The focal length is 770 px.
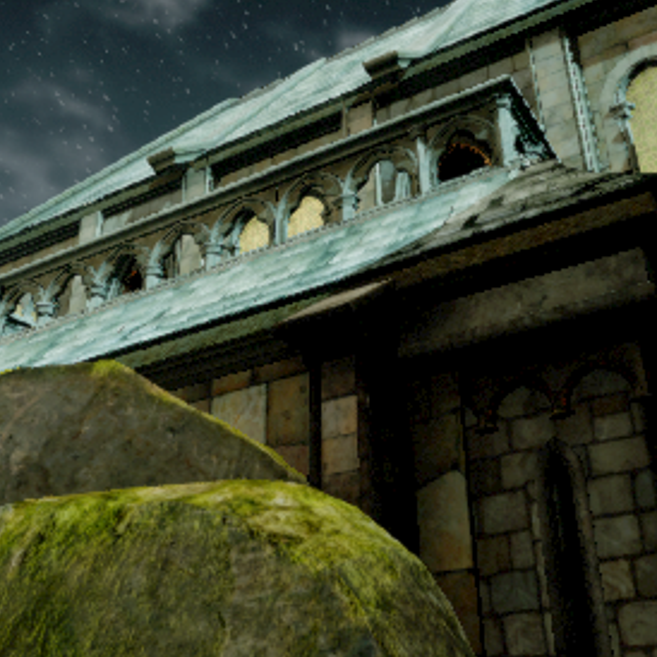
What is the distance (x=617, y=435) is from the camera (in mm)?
5273

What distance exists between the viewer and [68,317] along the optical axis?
10.8 m

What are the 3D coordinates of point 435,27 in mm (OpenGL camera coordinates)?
(2063, 5761, -14443)

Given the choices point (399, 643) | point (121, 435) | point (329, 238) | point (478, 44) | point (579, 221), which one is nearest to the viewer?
point (399, 643)

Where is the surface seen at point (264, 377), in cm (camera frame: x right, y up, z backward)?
(-56, -45, -727)

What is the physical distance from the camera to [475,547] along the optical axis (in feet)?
18.4

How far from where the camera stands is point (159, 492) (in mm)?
3241

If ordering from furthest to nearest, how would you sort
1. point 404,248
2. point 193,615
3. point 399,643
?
point 404,248, point 193,615, point 399,643

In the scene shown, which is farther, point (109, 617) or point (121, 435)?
point (121, 435)

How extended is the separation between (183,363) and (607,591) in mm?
4379

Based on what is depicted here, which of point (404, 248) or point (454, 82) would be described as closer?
point (404, 248)

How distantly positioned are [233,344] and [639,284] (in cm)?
368

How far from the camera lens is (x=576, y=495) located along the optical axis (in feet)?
17.5

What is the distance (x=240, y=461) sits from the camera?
497 centimetres

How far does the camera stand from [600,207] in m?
5.52

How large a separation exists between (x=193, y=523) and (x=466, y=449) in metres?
3.39

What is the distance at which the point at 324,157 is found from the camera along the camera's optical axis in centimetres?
912

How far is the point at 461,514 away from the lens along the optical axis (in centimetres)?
569

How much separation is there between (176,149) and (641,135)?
14.2 meters

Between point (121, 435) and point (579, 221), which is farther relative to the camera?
point (579, 221)

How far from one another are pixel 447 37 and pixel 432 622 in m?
13.1

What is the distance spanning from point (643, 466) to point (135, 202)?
38.8 feet

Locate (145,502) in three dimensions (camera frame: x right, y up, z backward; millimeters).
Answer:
(-685, -663, -3080)
